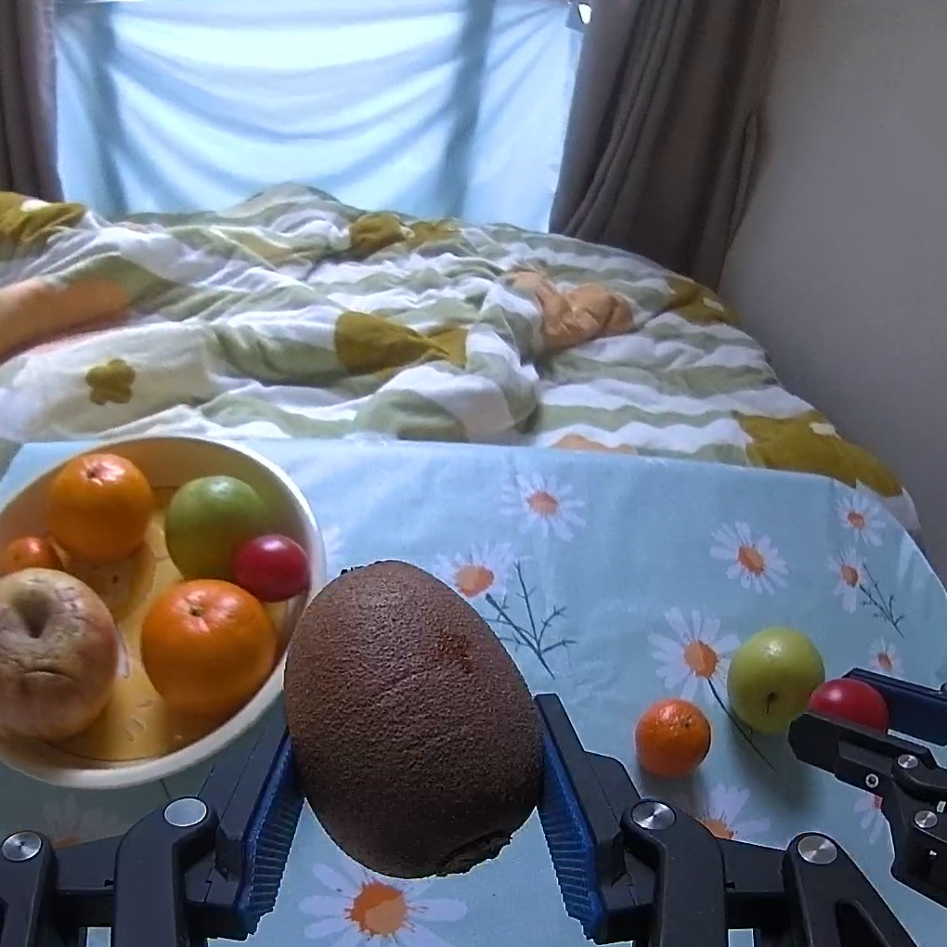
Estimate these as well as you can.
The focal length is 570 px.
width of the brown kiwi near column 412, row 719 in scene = 1.8 in
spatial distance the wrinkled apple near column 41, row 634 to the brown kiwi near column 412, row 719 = 6.8 in
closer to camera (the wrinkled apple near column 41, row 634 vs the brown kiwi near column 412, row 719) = the brown kiwi
